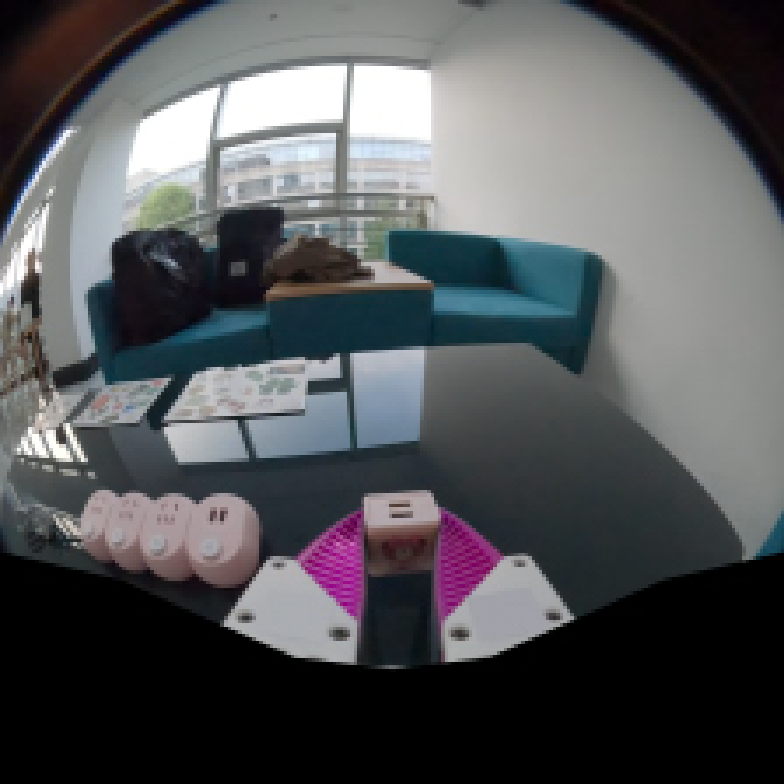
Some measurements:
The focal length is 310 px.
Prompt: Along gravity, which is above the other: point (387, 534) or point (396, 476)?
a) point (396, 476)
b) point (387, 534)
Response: b

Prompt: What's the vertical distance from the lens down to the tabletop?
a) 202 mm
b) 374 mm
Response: a

